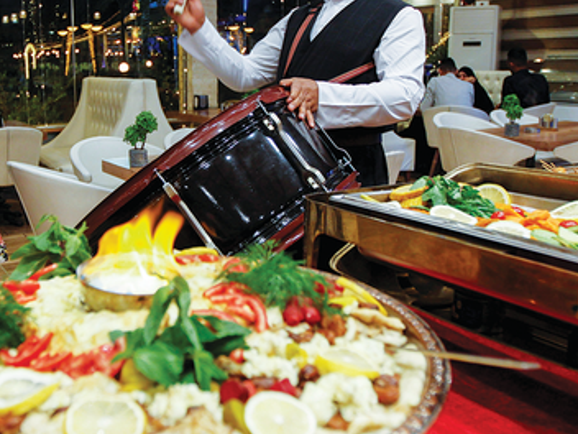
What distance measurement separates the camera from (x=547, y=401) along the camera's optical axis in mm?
1090

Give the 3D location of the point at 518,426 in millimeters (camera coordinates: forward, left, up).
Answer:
(1013, -319, -295)

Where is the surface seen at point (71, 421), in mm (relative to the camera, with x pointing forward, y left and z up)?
(579, 193, -182)

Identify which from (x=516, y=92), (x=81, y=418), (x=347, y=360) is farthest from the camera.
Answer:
(x=516, y=92)

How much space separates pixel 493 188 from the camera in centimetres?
155

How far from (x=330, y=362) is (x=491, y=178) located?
107cm

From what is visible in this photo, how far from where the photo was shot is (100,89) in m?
6.55

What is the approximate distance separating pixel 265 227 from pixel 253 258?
39 cm

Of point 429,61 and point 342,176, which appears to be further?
point 429,61

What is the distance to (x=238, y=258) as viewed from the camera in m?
0.95

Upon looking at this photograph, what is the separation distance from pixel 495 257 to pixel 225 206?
49 centimetres

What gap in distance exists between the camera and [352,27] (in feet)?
6.07

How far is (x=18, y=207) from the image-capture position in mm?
5778

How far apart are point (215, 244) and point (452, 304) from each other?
449 mm

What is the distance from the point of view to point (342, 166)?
4.75 feet

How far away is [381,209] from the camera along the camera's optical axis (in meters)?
1.18

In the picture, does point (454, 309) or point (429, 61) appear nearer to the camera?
point (454, 309)

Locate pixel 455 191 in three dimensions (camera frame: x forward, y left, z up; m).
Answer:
(1.40, -0.33, 0.05)

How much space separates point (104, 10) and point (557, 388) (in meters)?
7.61

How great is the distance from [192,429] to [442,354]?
0.28 m

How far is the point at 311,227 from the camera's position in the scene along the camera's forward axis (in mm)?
1275

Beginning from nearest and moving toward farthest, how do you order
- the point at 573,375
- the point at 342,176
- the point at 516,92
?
the point at 573,375 < the point at 342,176 < the point at 516,92

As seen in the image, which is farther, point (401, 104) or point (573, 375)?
point (401, 104)
